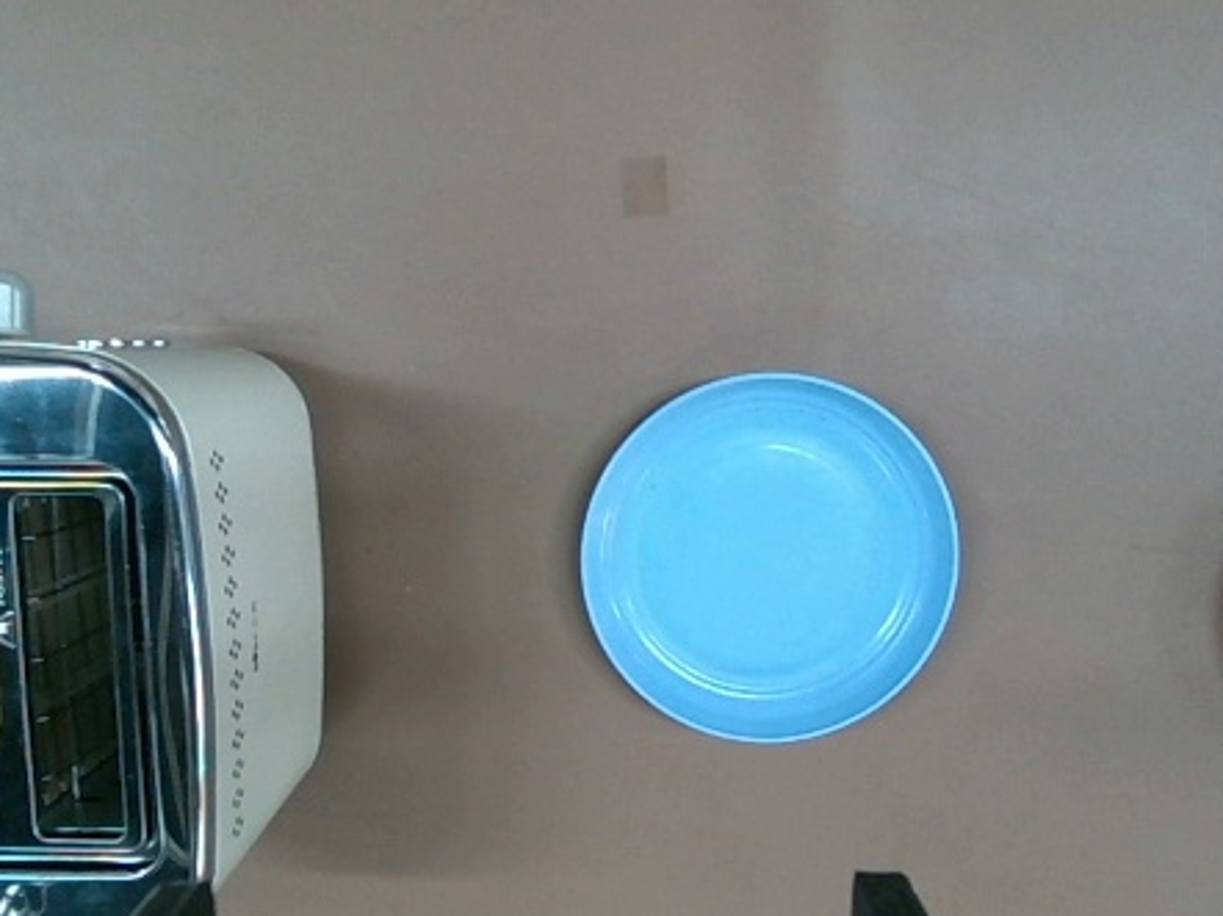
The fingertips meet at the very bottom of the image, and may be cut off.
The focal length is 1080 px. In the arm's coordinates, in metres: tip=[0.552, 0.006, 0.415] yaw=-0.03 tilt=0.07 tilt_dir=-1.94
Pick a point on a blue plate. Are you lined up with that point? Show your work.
Blue plate: at (770, 538)
Spot straight below the gripper: (609, 494)
Offset right in the image ~ 0.086 m
Offset up in the image ~ -0.028 m
Image right, in the arm's axes = (cos(yaw), sin(yaw)) = (cos(-0.03), sin(-0.03)) = (1.000, -0.030)
Image up, in the arm's axes = (-sin(yaw), cos(yaw)) = (0.030, 1.000)
Move = offset right * image right + offset up * image up = 0.086 * (1.000, -0.030) + (-0.028) * (0.030, 1.000) = (0.085, -0.031) m
New position = tip + move = (0.552, 0.006) + (0.085, -0.031) = (0.637, -0.025) m
Length of the move = sqrt(0.085**2 + (-0.031)**2) = 0.090 m
Lined up (within 0.02 m)? 0.090 >= 0.02, so no
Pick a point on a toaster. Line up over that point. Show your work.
Toaster: at (131, 482)
Spot straight below the gripper: (609, 494)
Offset right in the image ~ -0.173 m
Offset up in the image ~ 0.033 m
Image right, in the arm's axes = (cos(yaw), sin(yaw)) = (cos(-0.03), sin(-0.03)) = (1.000, -0.030)
Image up, in the arm's axes = (-sin(yaw), cos(yaw)) = (0.030, 1.000)
Move = offset right * image right + offset up * image up = -0.173 * (1.000, -0.030) + 0.033 * (0.030, 1.000) = (-0.172, 0.038) m
New position = tip + move = (0.552, 0.006) + (-0.172, 0.038) = (0.380, 0.044) m
Length of the move = sqrt((-0.172)**2 + 0.038**2) = 0.176 m
Lined up to begin with (within 0.02 m)? 0.176 >= 0.02, so no
